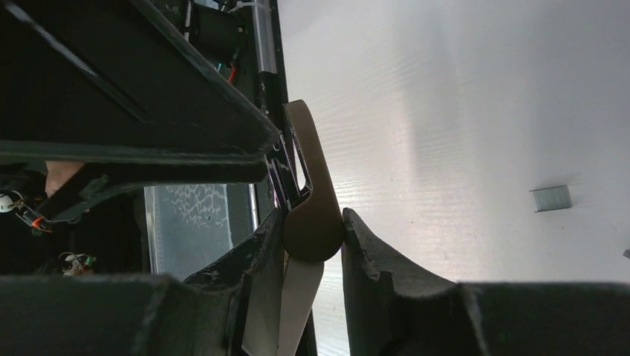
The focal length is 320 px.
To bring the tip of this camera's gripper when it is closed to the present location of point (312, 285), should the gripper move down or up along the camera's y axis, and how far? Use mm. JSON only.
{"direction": "down", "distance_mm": 27}

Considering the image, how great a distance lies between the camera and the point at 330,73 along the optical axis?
30.5 centimetres

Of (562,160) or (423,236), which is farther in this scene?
(423,236)

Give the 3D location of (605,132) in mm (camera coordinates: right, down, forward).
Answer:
(147, -24, 161)

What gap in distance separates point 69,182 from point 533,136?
10.13 inches

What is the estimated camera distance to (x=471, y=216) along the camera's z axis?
213 mm

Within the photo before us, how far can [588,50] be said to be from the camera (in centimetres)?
16.5

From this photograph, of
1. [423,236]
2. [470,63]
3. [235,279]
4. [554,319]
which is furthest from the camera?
[423,236]

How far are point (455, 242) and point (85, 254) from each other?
1.114 m

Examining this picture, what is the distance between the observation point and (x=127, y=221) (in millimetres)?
1055

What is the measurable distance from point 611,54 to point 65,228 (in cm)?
125.7

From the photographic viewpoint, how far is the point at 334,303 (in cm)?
31.4

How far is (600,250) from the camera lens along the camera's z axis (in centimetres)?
16.4

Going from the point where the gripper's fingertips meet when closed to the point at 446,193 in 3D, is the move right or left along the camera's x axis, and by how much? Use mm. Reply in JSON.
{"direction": "right", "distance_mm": 92}

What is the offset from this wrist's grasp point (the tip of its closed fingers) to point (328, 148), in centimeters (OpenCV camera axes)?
(1.2, -4.6, 16.3)

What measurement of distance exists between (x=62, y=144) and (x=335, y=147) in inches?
9.41

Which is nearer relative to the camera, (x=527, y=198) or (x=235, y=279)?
(x=235, y=279)

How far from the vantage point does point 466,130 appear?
21.3 centimetres

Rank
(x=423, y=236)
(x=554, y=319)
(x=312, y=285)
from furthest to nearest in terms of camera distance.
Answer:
1. (x=423, y=236)
2. (x=312, y=285)
3. (x=554, y=319)

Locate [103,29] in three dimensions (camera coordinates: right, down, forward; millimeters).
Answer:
(-58, -40, 85)

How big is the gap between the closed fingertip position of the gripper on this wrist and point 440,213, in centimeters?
12.0

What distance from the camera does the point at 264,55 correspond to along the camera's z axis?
37.5cm

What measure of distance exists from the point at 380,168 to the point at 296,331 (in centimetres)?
16.2

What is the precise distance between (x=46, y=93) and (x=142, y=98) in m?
0.023

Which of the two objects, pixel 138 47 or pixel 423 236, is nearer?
pixel 138 47

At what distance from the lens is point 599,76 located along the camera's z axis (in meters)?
0.162

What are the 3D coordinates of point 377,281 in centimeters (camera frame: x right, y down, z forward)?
(1.3, 2.3, 7.0)
